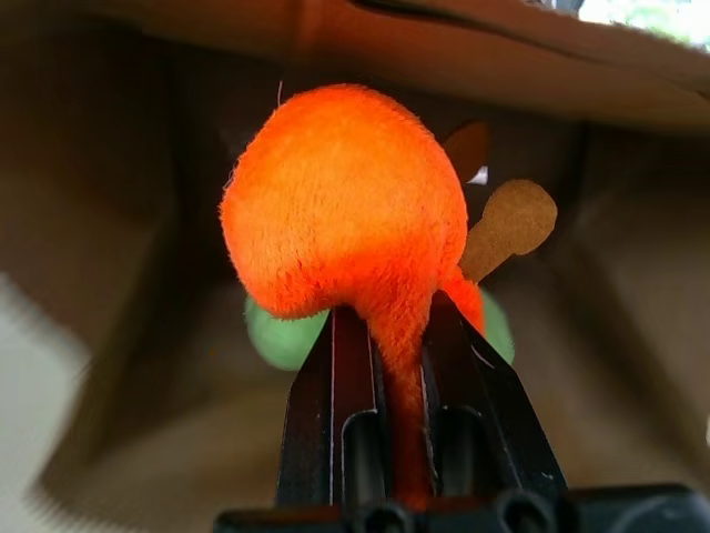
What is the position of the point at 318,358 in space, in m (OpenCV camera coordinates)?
(-0.005, 0.014, 0.071)

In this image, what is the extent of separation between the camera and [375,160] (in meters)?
0.08

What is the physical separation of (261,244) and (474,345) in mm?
41

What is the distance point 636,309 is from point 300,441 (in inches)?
7.93

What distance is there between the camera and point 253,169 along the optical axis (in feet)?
0.27

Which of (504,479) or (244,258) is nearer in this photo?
(504,479)

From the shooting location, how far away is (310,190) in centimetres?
7.5

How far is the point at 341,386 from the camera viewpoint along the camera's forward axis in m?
0.07

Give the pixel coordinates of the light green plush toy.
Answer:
(279, 337)

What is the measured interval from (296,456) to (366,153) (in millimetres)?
50

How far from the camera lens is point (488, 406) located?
63 mm

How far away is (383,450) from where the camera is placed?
63mm

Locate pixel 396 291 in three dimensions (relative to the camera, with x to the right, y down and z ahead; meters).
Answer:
(0.008, 0.004, 0.074)

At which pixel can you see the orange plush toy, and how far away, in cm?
[345, 200], 7.4 cm

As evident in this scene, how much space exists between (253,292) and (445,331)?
3.6cm

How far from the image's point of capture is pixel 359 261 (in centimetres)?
7.4

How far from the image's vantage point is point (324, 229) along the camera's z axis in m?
0.07
